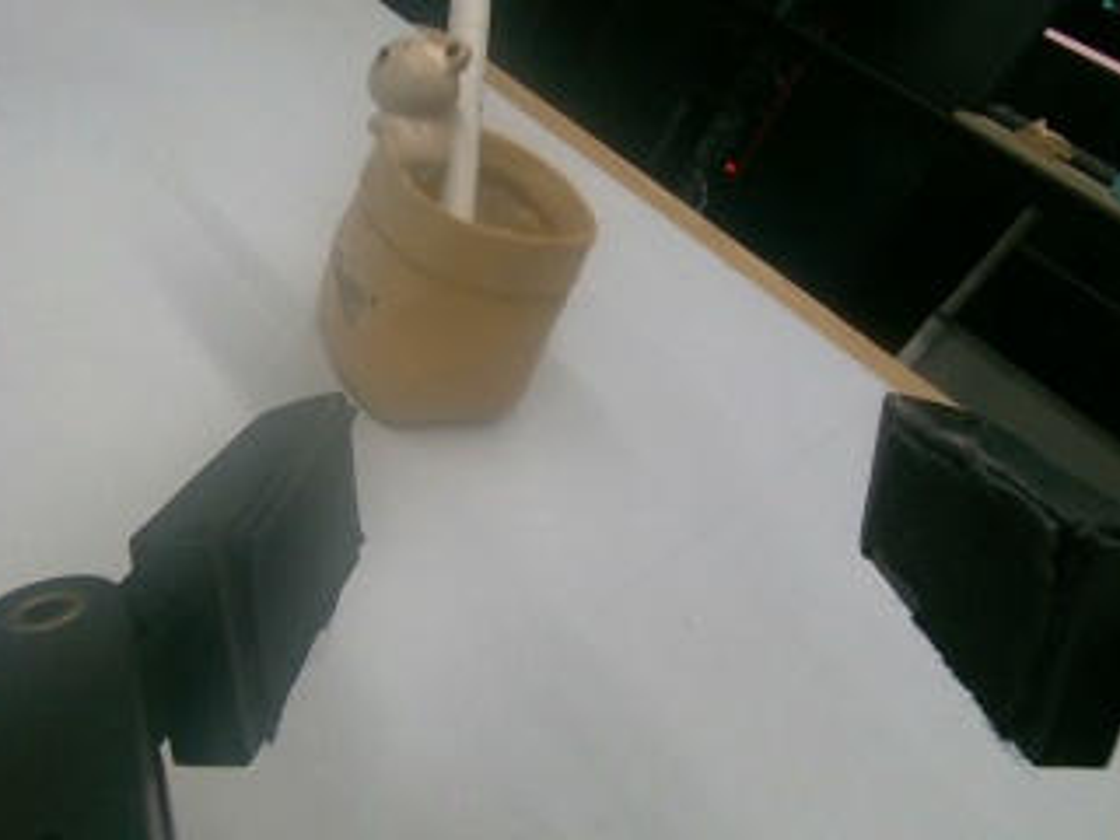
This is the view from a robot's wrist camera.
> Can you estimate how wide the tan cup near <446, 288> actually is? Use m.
My estimate is 0.074 m.
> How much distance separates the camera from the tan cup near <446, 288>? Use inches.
Roughly 8.4 in from the viewpoint.
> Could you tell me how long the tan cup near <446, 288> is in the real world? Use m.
Around 0.104 m, longest side.
